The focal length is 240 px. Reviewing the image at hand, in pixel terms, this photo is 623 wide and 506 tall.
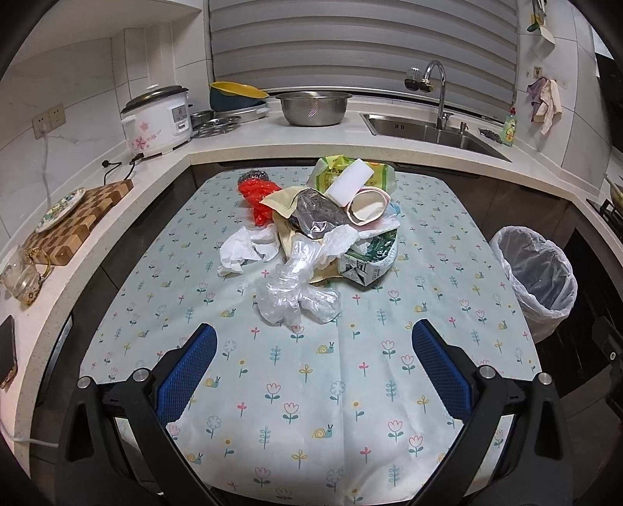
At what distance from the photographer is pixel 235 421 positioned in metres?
0.194

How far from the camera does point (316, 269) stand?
312 millimetres

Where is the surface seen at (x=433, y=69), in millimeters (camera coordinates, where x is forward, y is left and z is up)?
(826, -612, 923)

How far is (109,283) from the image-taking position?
365 millimetres

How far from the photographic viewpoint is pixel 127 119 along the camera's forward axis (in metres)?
0.502

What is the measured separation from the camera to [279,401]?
214 millimetres

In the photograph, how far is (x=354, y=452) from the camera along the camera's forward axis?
16.8 cm

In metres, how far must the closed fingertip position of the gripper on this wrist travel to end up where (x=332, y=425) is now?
0.152

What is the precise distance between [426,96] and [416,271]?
1.110 m

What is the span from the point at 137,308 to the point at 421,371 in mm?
410

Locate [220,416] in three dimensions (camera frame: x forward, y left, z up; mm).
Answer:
(197, 98, -174)

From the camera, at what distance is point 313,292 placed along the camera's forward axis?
0.954 feet

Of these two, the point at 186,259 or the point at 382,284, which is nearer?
the point at 382,284

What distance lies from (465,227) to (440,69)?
80.9cm

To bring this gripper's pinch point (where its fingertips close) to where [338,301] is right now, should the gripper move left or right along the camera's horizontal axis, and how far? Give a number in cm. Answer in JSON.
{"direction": "right", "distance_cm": 3.2}

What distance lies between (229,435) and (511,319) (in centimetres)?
40.0

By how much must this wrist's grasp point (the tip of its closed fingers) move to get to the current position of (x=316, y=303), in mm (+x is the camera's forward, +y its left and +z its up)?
(152, -5, -26)

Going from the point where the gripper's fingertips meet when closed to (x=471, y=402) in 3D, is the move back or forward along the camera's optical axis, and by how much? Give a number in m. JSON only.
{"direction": "back", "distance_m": 0.076}

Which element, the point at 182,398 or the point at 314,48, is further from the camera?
the point at 314,48

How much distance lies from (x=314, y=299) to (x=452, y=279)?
0.217 m

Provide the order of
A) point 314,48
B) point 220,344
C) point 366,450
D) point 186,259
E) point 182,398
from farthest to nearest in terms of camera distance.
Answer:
point 314,48
point 186,259
point 220,344
point 366,450
point 182,398

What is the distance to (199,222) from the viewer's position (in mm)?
469

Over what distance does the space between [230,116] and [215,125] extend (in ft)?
0.316

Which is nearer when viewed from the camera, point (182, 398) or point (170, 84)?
point (182, 398)

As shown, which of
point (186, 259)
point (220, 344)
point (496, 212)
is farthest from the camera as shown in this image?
point (496, 212)

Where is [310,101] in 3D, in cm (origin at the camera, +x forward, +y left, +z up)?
(67.3, 0.5, 49.3)

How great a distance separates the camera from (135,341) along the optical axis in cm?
25.6
